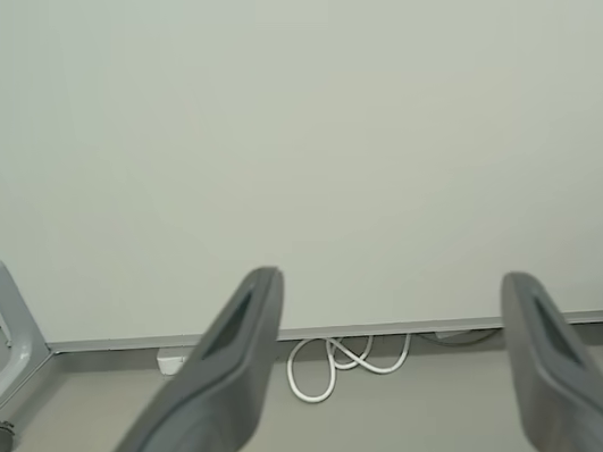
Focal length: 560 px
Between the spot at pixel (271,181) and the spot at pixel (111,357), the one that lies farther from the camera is the spot at pixel (111,357).
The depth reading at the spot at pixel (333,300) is 83 cm.
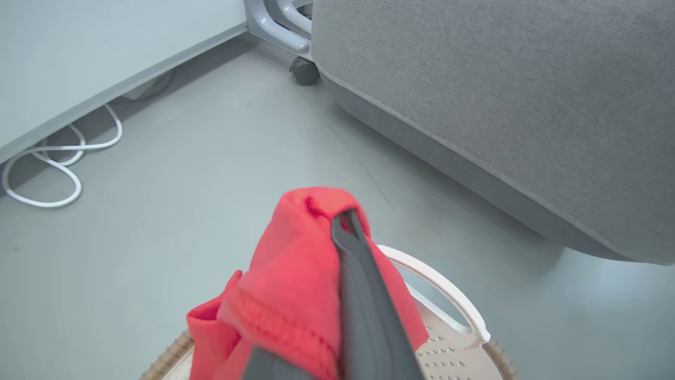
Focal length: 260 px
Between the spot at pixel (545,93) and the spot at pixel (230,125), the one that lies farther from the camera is the spot at pixel (230,125).
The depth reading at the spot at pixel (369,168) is 47 cm.
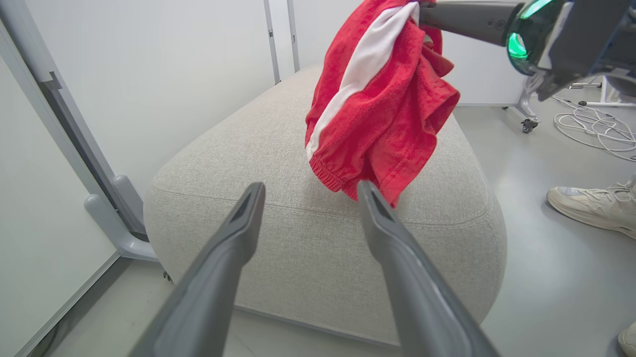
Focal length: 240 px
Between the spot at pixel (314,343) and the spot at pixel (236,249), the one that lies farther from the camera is the spot at pixel (314,343).
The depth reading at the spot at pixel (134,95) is 63 cm.
